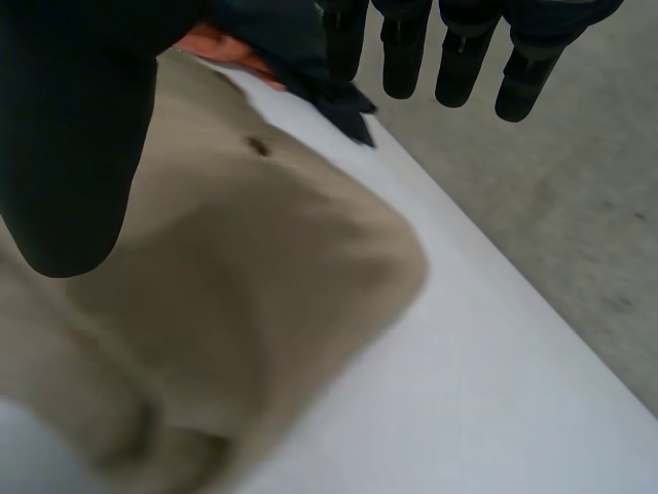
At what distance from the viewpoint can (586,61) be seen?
0.573 metres

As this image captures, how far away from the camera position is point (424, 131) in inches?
28.84

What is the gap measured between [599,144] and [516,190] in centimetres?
12.5

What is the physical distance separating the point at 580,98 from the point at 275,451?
63.8 cm

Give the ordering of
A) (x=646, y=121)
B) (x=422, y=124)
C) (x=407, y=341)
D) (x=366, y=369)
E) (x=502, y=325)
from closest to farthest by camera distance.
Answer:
1. (x=366, y=369)
2. (x=407, y=341)
3. (x=502, y=325)
4. (x=646, y=121)
5. (x=422, y=124)

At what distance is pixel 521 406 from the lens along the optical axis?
326 mm

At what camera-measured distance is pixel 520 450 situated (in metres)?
0.281

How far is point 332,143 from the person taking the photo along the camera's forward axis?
50.1 cm

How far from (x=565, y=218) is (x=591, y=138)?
118mm

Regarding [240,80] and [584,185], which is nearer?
[240,80]

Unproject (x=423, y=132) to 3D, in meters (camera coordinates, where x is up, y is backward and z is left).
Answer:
(0.202, -0.734, -0.177)

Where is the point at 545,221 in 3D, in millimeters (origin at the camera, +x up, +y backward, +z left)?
(33, -613, -335)

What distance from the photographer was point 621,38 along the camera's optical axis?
54.8 centimetres

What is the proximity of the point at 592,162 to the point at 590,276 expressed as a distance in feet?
0.535

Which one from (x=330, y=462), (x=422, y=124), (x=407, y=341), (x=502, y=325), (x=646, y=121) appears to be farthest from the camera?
(x=422, y=124)

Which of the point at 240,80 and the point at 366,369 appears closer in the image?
the point at 366,369

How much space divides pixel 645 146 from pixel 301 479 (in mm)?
613

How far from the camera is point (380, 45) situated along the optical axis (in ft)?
2.568

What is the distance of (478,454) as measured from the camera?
0.819 ft

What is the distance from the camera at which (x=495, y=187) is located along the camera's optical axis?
0.658 metres

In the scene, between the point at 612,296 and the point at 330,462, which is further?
the point at 612,296

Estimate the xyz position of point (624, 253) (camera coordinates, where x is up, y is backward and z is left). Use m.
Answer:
(-0.014, -0.551, -0.411)

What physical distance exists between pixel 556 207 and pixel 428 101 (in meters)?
0.286
